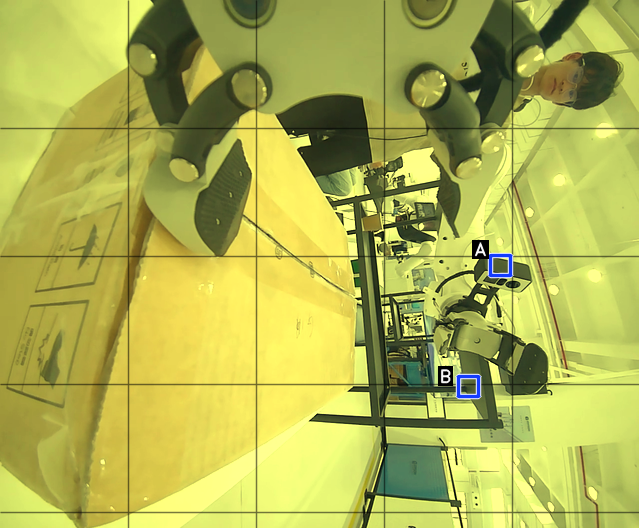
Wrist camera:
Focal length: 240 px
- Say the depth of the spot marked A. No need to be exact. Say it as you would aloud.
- Thirty-four centimetres.
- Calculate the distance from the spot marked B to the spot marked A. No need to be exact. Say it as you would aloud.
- Eighty centimetres.
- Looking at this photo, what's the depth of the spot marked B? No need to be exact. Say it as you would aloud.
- Ninety centimetres.
